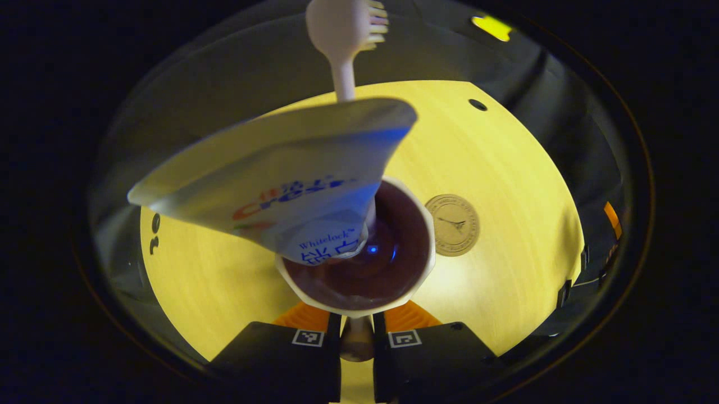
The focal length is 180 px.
The round tan coaster at (452, 224) is at a depth of 0.217 meters.
Pixel (461, 281) is at a depth of 0.189 meters.
Pixel (219, 270) is at a depth of 0.194 meters.
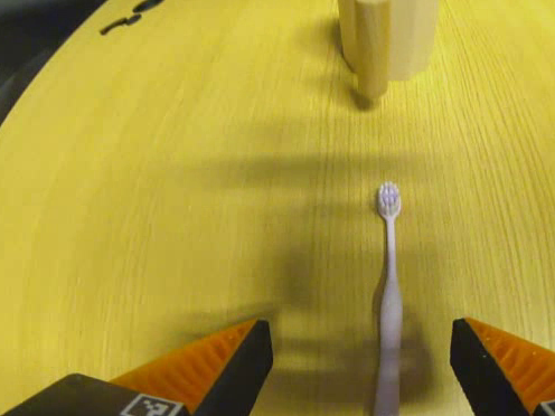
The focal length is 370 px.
Pixel (473, 228) is at a depth of 0.179 meters.
The pale pink toothbrush at (386, 318) is at a depth of 0.163 meters.
Pixel (153, 69) is at a depth of 0.326 meters.
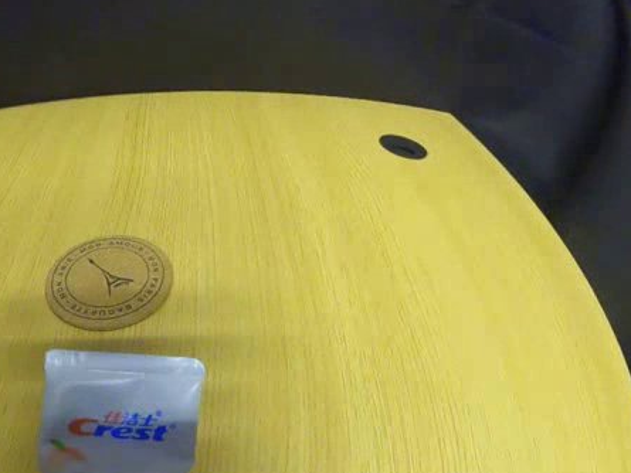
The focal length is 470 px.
Pixel (179, 261) is at a depth of 0.312 meters.
Pixel (386, 312) is at a depth of 0.312 meters.
The coaster at (111, 282) is at a depth of 0.282 meters.
